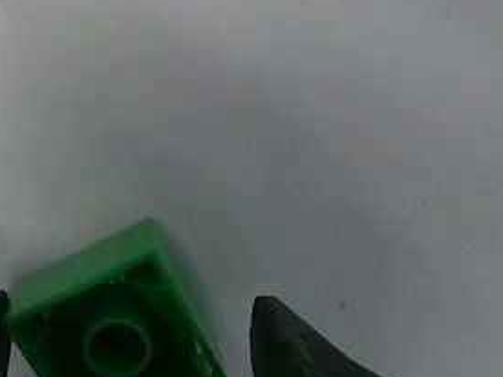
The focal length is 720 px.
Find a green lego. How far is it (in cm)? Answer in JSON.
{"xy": [108, 324], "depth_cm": 13.6}
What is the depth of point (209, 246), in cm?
15.3
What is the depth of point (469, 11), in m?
0.14
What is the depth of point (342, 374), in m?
0.10
